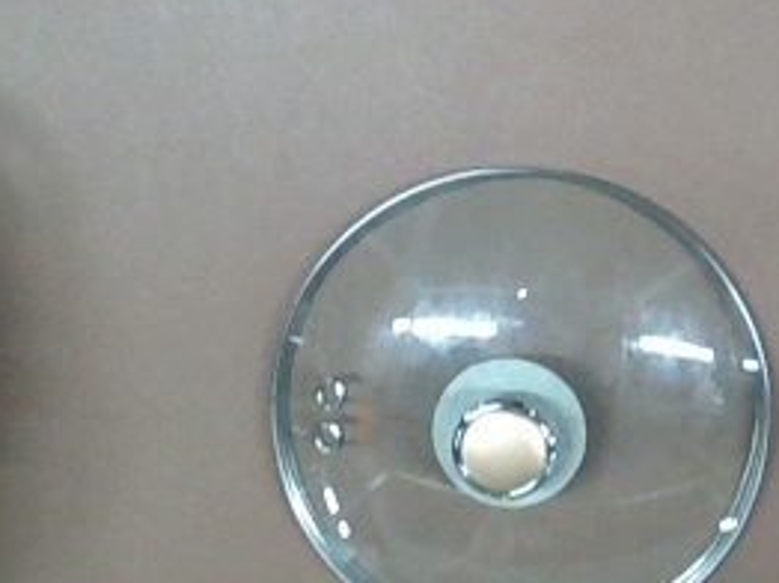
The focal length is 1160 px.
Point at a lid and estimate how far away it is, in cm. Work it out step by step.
Position in the image: (518, 316)
Endpoints: (273, 392), (774, 428)
Size in pixels = √((774 - 273)² + (428 - 392)²) = 502 px
Actual size ≈ 24.4 cm
Depth = focal length · actual size / size in pixels = 1160 · 24.4 / 502 = 56.4 cm
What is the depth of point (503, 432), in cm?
50.7
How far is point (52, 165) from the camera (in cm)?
56.6
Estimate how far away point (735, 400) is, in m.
0.552
